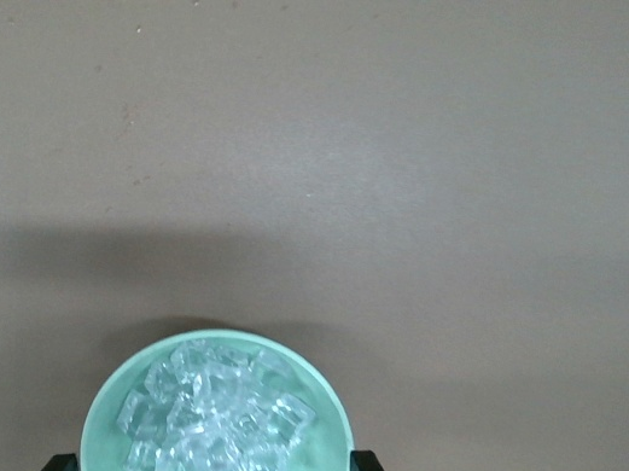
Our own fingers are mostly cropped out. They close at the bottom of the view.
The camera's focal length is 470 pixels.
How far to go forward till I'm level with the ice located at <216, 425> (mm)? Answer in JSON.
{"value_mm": 88}
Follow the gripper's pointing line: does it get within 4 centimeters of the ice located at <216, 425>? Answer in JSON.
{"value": true}
